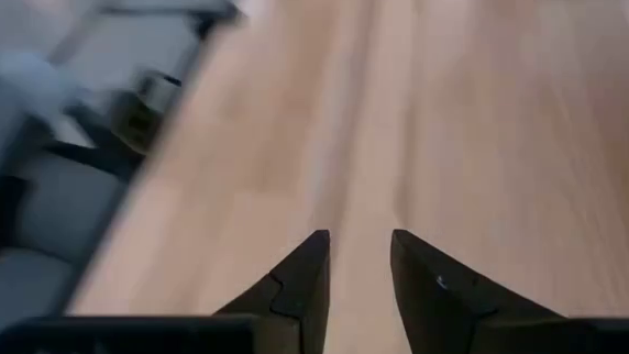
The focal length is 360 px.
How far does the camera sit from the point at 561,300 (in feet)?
0.68

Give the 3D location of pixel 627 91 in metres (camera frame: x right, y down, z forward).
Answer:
(0.255, -0.069, 0.282)

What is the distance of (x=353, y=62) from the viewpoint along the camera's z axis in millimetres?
355

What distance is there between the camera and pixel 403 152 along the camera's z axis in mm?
286

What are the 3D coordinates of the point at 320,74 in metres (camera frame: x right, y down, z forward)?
(0.006, -0.101, 0.353)

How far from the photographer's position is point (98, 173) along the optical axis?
0.33 metres

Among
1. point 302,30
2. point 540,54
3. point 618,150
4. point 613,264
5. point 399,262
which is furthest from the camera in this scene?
point 302,30

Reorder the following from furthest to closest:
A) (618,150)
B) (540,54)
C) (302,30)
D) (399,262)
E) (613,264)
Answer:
(302,30), (540,54), (618,150), (613,264), (399,262)

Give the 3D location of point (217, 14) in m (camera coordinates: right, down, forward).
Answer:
(-0.117, -0.195, 0.432)

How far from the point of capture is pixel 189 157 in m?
0.32

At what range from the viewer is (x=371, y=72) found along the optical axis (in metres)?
0.34

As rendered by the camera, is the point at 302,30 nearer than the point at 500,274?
No

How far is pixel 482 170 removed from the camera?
10.40 inches

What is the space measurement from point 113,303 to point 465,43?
37.6 cm

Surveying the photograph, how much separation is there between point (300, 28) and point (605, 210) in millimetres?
329

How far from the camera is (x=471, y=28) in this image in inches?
13.99

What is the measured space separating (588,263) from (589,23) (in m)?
0.25

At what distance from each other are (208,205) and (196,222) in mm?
17

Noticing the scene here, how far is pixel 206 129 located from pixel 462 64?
24.7 cm

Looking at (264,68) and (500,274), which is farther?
(264,68)

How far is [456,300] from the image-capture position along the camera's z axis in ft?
0.20

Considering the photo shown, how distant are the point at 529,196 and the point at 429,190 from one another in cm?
6.9

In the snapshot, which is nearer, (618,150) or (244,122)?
(618,150)
